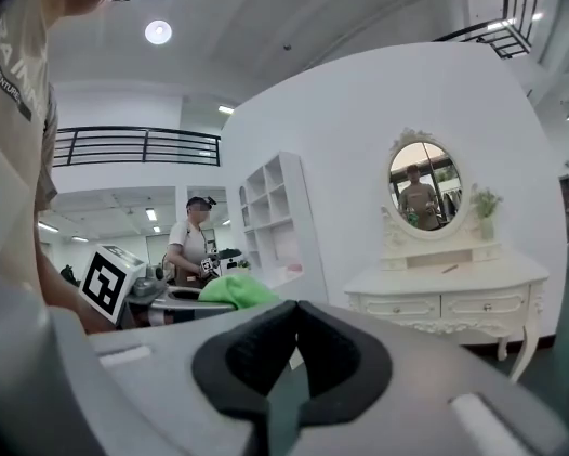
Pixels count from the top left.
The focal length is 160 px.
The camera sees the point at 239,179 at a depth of 272 centimetres.
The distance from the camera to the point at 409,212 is 96 centimetres.
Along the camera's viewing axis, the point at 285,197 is 173 centimetres out.
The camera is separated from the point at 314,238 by 162 centimetres.
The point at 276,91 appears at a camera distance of 186 centimetres.
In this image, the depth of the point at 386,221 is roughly 106 centimetres.
